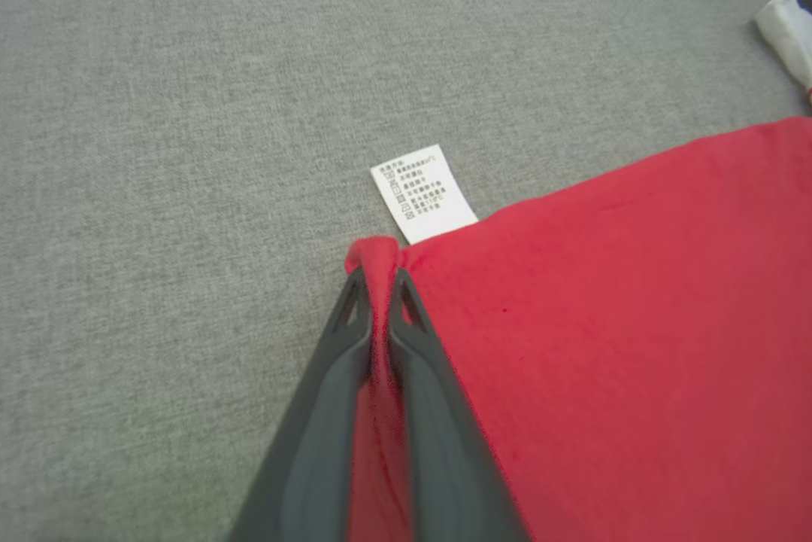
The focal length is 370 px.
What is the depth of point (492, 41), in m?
0.157
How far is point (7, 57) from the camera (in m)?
0.133
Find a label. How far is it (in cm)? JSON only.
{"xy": [423, 193], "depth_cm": 12.4}
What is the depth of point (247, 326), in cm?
10.6
